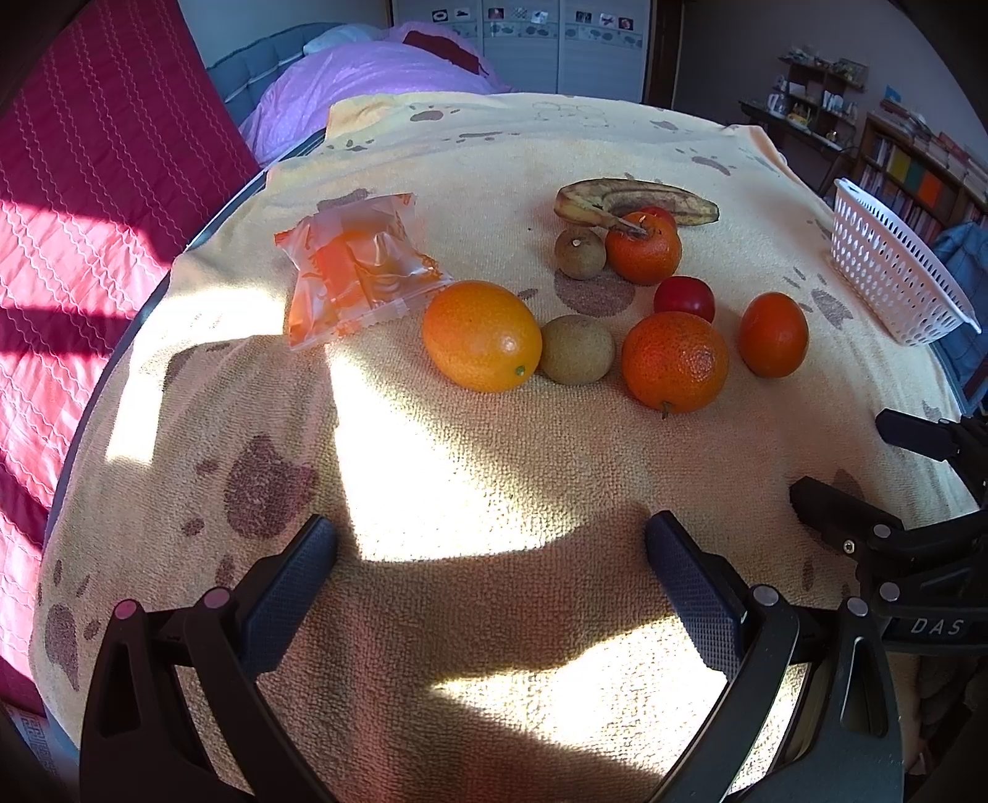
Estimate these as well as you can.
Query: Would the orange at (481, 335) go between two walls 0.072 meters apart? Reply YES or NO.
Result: YES.
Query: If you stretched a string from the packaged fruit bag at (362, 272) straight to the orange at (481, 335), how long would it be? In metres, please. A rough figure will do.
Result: 0.06
